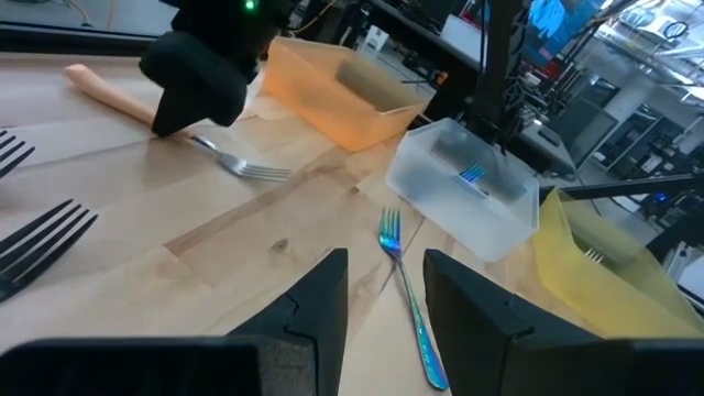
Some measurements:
Turning the photo 90 degrees so its right edge becomes the bottom, would the black fork at [30, 253] be below or above the gripper?
above

Someone behind the camera has a finger on the blue fork at [389, 223]. Should I tell them to slide it left or right to reach the black fork at [30, 253]?
left

Does the blue fork at [389, 223] fail to be nearer the lens than the black fork at [30, 253]?
yes

